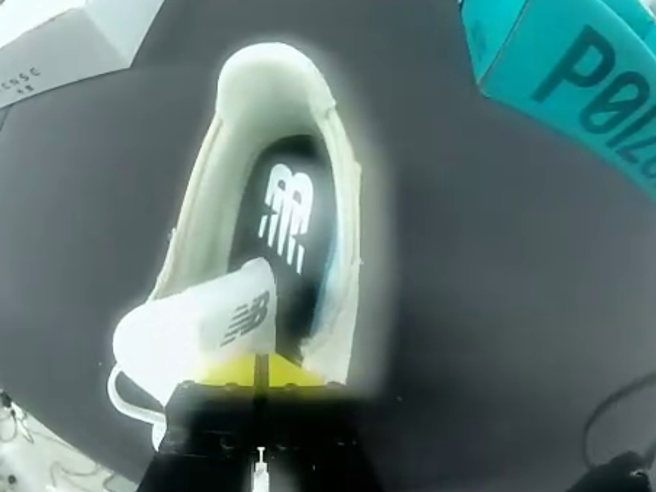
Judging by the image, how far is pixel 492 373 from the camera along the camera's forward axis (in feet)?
0.66

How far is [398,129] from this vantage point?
0.742ft

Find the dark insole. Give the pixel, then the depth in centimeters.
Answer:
(283, 216), 16.7 centimeters

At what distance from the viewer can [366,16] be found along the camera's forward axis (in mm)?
247

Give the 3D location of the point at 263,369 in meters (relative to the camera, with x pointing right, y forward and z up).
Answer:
(-0.020, 0.093, -0.040)

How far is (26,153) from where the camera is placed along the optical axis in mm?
215

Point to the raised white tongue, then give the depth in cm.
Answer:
(199, 327), 9.6 cm

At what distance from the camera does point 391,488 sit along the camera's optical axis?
0.597ft

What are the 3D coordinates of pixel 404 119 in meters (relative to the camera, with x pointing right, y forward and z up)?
(0.065, 0.228, 0.099)

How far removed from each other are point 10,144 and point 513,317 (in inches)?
22.92

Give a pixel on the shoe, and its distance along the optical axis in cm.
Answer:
[337, 167], 13.4 cm

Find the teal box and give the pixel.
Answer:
[581, 64]

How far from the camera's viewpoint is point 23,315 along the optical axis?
0.19 m

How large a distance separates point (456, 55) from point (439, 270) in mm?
211

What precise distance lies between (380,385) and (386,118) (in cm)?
19.8

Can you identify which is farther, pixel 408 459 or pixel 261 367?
pixel 408 459

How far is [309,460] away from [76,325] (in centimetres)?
24.7

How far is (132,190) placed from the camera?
21.2cm

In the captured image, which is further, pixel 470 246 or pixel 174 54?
pixel 174 54

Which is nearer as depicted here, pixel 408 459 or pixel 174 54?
pixel 408 459

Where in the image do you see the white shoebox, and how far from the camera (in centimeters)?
(74, 21), 14.7 centimeters

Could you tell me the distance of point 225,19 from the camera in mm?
243
